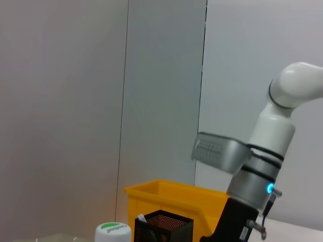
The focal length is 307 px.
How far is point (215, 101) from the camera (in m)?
1.033
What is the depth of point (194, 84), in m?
1.014
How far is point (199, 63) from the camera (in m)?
1.033
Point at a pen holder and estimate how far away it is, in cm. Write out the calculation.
Location: (164, 229)
Edge pixels: (134, 226), (193, 226)
Size in pixels = 193 − 134 = 59 px
True size ≈ 9.9 cm
Distance from the camera = focal length × true size / size in pixels = 307 × 9.9 / 59 = 51.5 cm
